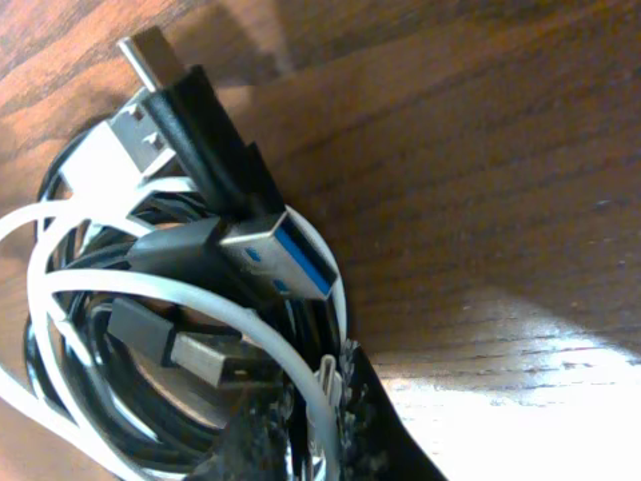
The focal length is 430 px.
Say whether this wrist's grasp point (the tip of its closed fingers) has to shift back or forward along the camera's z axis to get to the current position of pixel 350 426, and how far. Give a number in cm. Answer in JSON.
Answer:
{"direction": "back", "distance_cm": 3.0}

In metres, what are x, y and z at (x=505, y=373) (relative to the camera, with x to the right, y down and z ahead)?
(0.036, 0.026, 0.085)

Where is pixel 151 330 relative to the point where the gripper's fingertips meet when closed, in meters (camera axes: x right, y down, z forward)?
(-0.034, -0.014, 0.003)

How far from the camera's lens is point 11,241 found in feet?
0.509

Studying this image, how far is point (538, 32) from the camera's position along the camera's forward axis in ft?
0.202

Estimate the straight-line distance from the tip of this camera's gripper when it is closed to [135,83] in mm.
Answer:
80

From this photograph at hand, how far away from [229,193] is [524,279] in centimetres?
5.4

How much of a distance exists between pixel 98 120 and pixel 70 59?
16mm

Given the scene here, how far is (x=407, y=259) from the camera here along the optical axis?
8.5 centimetres

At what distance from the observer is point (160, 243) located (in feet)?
0.281

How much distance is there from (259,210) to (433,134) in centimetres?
3.3

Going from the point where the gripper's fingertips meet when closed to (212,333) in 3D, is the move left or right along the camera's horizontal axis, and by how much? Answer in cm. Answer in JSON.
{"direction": "left", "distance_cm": 1.9}

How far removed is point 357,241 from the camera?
8.8 centimetres

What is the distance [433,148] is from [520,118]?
0.045 ft

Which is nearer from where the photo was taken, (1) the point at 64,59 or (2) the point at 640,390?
(2) the point at 640,390

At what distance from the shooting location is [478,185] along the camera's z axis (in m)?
0.073

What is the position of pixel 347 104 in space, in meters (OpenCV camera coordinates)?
(0.005, -0.024, 0.078)

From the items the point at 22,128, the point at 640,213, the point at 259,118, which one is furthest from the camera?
the point at 22,128

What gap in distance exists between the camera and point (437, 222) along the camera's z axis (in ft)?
0.260

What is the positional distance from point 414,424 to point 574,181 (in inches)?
2.52

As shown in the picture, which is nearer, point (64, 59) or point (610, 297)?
point (610, 297)

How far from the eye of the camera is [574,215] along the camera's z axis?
6.9 cm

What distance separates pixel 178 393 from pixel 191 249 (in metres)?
0.071

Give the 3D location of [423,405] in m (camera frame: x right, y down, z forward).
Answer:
(0.023, 0.037, 0.098)

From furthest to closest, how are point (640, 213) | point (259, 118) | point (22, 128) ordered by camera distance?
point (22, 128) > point (259, 118) > point (640, 213)

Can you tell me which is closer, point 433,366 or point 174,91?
point 174,91

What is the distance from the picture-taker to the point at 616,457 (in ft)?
0.268
